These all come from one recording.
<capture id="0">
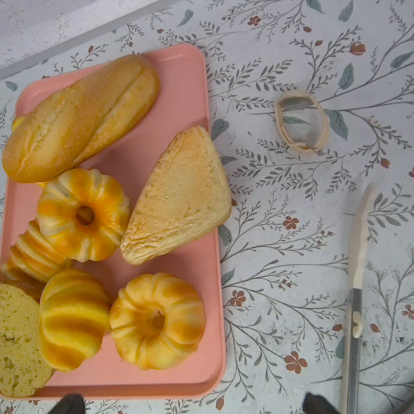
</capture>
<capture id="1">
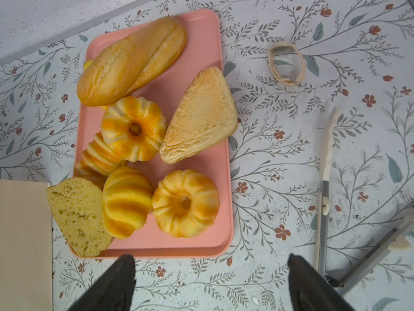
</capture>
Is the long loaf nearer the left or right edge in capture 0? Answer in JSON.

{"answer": "left"}

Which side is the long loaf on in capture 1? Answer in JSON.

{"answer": "left"}

